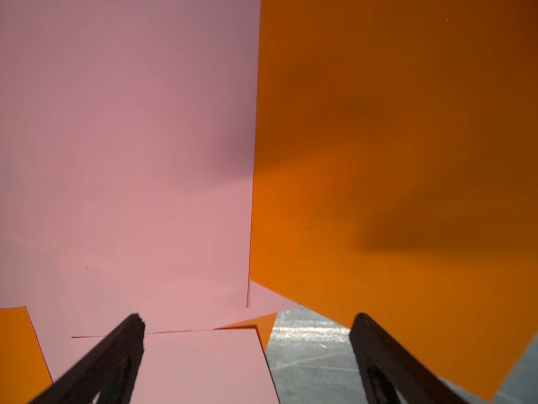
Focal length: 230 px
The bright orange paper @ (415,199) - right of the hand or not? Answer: yes
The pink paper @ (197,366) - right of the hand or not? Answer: no
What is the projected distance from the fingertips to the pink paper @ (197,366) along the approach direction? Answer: Roughly 43 mm.
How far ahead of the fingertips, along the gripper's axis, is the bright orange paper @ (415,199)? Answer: Approx. 38 mm.
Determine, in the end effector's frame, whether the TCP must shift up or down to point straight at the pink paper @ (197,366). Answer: Down.
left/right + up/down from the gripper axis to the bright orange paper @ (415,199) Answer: Right by 82 mm, then up by 37 mm.
